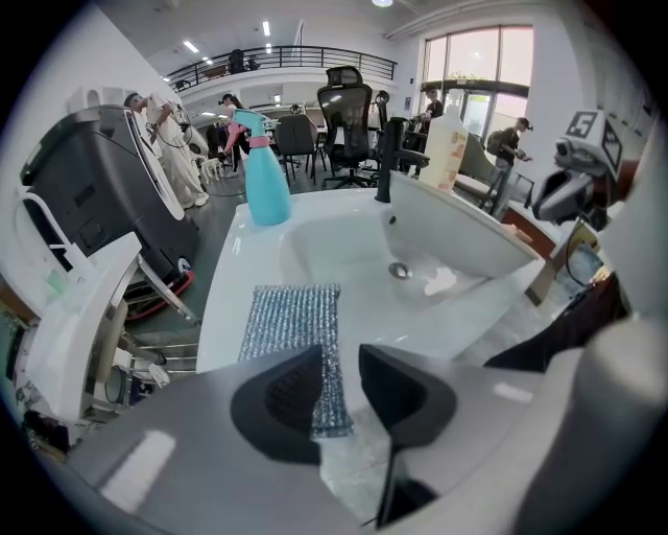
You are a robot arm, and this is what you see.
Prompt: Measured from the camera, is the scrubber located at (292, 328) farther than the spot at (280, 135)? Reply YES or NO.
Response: NO

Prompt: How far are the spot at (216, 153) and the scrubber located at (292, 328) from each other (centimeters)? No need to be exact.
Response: 435

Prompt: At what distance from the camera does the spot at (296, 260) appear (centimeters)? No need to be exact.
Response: 29

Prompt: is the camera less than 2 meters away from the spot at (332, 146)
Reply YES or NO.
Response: YES

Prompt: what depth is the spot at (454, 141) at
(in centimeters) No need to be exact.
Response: 27

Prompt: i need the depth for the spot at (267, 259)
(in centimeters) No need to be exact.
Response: 22

